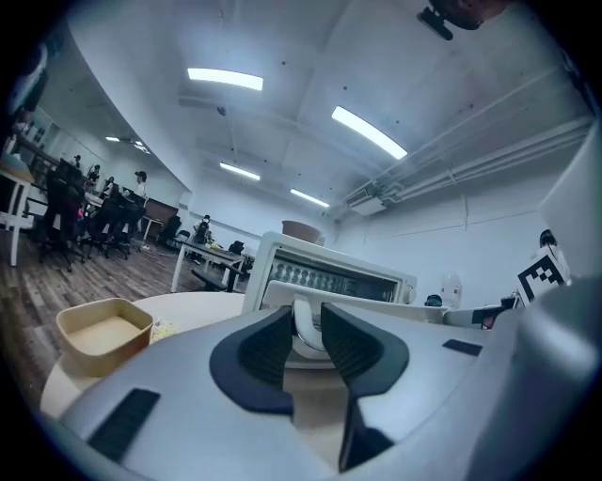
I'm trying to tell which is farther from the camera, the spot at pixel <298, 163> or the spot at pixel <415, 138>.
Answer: spot at pixel <298, 163>
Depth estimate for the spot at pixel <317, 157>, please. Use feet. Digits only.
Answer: 9.9
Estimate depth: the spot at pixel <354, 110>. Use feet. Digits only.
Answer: 6.0
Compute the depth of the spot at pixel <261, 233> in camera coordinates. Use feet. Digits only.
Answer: 14.7
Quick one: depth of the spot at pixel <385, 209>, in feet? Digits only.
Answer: 11.3
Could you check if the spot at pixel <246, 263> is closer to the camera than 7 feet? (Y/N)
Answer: N
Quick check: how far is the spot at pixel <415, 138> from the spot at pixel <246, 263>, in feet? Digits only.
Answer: 16.1
